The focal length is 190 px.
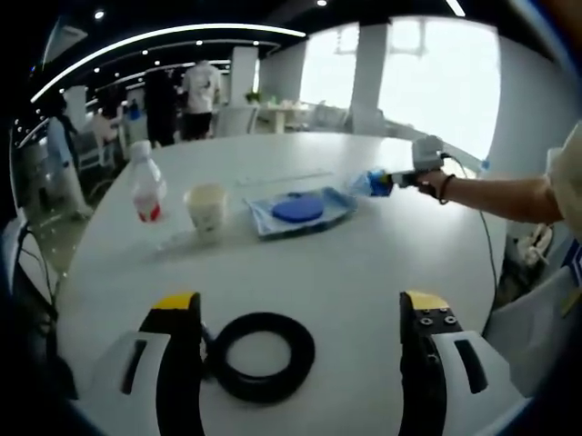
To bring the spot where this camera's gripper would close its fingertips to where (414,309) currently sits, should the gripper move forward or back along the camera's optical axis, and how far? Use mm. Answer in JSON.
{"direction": "back", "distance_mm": 45}

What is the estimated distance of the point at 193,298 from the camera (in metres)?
0.087

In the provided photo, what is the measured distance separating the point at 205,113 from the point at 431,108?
2815mm

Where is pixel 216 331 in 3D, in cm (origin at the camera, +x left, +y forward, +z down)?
(9.3, 17.4, 13.4)

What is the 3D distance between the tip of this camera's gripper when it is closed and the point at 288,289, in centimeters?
12.5

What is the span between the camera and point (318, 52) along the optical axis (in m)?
3.051

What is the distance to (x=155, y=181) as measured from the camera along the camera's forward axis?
0.689 feet

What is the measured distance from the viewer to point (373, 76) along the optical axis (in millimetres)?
2244

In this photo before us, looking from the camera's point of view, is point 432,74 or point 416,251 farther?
point 432,74

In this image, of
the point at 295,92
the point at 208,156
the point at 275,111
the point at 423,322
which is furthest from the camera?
the point at 295,92

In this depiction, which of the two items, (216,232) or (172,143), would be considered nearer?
(216,232)

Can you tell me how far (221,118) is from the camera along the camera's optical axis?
132.1cm

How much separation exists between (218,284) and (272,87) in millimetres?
5981

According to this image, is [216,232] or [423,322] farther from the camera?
[216,232]

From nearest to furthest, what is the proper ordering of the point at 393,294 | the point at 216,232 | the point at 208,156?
the point at 393,294 → the point at 216,232 → the point at 208,156

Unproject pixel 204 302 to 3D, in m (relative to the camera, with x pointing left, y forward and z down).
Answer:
(0.119, 0.203, 0.112)

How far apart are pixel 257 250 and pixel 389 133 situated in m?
2.641

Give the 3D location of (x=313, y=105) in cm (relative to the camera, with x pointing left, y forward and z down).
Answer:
(-26.6, 318.8, -198.8)

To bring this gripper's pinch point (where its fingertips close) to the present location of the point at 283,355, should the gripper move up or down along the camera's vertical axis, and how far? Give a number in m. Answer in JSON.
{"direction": "down", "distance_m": 0.100}

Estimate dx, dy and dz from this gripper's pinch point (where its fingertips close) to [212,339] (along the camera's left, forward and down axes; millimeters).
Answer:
(88, 31, 82)

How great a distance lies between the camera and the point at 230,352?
15.5cm

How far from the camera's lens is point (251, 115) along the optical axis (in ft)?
5.013

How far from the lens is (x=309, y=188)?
48.4 cm

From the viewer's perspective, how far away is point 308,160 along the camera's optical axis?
672 millimetres

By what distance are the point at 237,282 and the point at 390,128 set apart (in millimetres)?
2719

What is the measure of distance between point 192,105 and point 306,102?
7.901 feet

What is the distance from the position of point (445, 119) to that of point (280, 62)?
4617 millimetres
